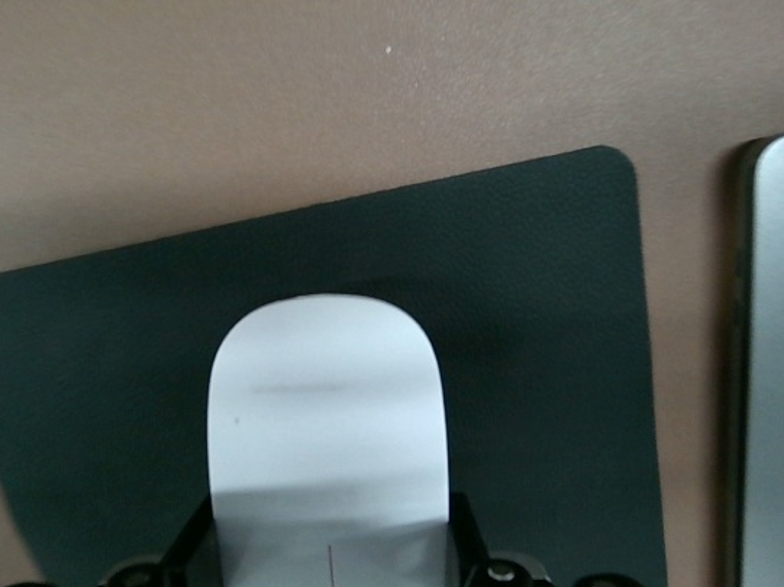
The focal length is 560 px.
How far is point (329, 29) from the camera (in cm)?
14.1
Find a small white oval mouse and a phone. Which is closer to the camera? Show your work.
Small white oval mouse: pixel (328, 452), depth ≈ 14.4 cm
Phone: pixel (781, 438), depth ≈ 17.5 cm
Depths: 14.4 < 17.5
Closer: small white oval mouse
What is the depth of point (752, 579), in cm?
19.1
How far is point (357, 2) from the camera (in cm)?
13.9
